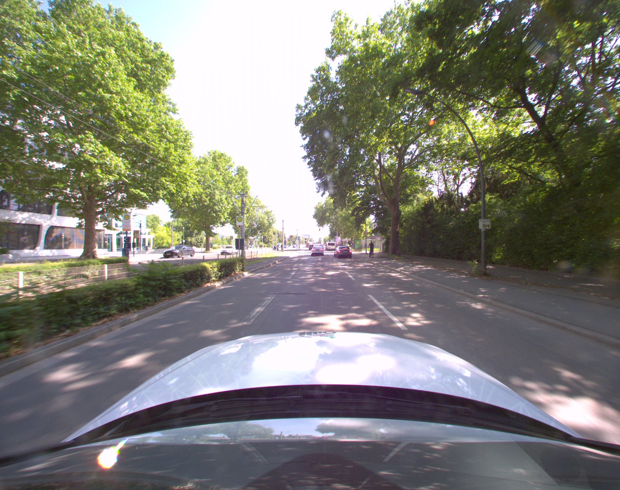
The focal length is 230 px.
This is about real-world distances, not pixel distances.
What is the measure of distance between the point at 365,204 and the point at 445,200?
15.3 m

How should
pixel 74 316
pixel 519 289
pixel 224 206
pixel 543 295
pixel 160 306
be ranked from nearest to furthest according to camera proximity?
pixel 74 316 < pixel 160 306 < pixel 543 295 < pixel 519 289 < pixel 224 206

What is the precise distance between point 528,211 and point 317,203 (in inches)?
2356

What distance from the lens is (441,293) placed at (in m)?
7.60

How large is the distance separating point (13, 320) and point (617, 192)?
613 inches

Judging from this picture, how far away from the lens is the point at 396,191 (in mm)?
22241

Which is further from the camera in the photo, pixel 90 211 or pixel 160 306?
pixel 90 211

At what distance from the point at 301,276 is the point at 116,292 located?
23.8 ft

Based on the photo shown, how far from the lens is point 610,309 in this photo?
5.01 metres

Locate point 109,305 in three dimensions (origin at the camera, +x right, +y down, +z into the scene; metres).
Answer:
(-4.44, 1.32, 5.02)

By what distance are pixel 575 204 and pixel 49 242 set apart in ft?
163

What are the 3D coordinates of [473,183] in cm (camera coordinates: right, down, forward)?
(1228, -460, 1794)

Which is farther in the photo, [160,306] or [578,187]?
[578,187]

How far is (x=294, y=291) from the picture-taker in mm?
7694

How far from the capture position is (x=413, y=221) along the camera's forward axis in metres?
24.7

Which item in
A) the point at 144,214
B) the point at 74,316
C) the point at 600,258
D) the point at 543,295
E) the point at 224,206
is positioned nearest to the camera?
the point at 74,316

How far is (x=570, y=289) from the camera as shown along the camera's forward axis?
6.98 metres

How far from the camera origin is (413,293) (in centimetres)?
751

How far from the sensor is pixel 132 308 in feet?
18.2

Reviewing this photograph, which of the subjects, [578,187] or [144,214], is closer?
[578,187]

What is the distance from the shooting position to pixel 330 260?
22.8 metres

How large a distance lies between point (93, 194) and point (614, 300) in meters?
35.5

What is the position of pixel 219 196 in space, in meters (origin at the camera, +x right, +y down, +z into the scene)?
(-16.81, -8.23, 41.16)
